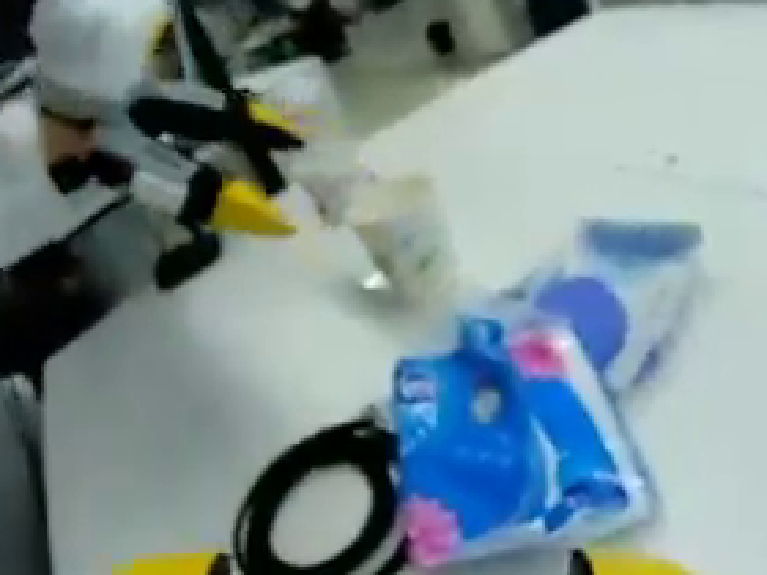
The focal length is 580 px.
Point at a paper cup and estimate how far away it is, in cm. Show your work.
Pixel: (423, 272)
Edge pixels: (383, 181), (423, 301)
Size in the image = √((423 − 383)² + (301 − 181)²) = 126 px
Physical size ≈ 9.7 cm
Distance = focal length × physical size ÷ size in the image = 580 × 9.7 ÷ 126 = 44.7 cm
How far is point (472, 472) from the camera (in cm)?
25.1
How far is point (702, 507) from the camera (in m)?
0.214
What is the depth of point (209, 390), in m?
0.461
